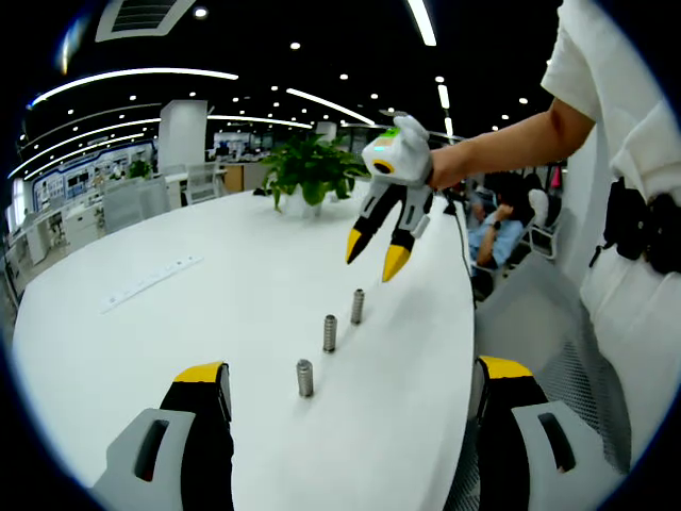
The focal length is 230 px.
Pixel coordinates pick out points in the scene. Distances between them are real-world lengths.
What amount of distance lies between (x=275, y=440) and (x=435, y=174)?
37.0 centimetres

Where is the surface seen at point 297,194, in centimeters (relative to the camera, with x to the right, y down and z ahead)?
(-18.0, -22.4, 74.0)

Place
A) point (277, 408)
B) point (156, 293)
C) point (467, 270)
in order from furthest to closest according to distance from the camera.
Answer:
point (467, 270) → point (156, 293) → point (277, 408)

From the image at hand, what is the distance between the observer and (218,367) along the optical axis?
8.5 centimetres

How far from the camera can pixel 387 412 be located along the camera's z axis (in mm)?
205

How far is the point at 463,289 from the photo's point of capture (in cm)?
45.2

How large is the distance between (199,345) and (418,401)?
296mm

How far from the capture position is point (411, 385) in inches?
9.42

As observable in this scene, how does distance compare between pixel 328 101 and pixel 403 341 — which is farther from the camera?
pixel 328 101

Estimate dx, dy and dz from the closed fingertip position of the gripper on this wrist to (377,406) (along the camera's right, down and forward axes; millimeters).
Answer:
(27, 105, 97)

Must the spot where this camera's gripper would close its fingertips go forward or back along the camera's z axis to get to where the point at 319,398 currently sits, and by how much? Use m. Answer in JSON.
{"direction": "forward", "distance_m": 0.101}

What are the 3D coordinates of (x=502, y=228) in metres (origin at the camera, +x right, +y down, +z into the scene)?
(0.786, -0.159, 0.960)

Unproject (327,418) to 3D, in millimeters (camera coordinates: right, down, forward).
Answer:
(-24, 168, 194)

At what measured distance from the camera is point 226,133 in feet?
15.88

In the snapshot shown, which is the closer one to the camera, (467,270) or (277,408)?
(277,408)

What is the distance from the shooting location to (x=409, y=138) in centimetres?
22.4

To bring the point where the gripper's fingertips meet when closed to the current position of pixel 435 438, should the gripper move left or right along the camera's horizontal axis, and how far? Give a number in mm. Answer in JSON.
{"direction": "right", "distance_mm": 88}

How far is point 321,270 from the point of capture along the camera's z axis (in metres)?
0.47

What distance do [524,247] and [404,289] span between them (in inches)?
94.97

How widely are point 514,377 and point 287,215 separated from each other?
821 mm

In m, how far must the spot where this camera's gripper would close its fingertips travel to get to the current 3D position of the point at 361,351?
0.18

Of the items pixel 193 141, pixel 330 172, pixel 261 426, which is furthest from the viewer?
pixel 193 141

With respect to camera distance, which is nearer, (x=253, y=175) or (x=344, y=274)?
(x=344, y=274)

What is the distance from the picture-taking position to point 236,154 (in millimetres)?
5322

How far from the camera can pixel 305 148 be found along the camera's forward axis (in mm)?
674

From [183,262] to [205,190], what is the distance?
2777 mm

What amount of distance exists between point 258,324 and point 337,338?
122mm
